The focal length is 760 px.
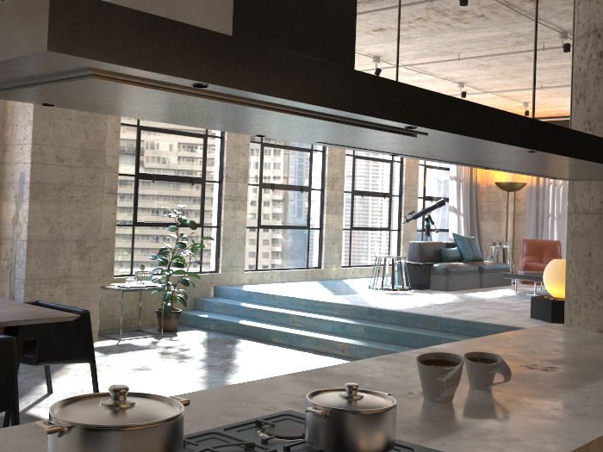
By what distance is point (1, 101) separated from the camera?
26.5ft

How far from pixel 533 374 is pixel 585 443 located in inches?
33.2

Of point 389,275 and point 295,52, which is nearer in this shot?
point 295,52

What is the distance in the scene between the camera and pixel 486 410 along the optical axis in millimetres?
2219

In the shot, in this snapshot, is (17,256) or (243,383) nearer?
(243,383)

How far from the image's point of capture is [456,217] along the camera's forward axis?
1509 cm

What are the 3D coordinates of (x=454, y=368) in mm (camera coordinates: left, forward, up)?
(-440, 2236, -411)

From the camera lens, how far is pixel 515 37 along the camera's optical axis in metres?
8.93

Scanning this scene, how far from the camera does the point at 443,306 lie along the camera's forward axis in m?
9.18

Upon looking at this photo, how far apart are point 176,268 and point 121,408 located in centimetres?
874

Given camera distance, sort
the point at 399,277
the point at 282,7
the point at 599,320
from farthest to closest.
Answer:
the point at 399,277
the point at 599,320
the point at 282,7

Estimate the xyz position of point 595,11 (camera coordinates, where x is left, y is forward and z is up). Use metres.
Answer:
(-1.53, 3.98, 1.12)

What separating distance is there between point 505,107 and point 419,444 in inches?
526

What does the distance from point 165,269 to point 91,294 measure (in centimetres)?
168

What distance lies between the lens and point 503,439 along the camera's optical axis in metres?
1.93

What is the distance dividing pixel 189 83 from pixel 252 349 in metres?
7.21

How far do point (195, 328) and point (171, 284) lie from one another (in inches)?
32.9

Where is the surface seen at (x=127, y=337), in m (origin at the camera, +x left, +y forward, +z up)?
(1.99, 8.77, -1.27)

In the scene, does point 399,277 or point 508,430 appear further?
point 399,277

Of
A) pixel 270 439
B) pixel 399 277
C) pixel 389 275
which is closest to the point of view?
pixel 270 439

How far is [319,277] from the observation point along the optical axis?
1224 centimetres

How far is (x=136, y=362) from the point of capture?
24.1 ft

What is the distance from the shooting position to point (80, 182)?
323 inches
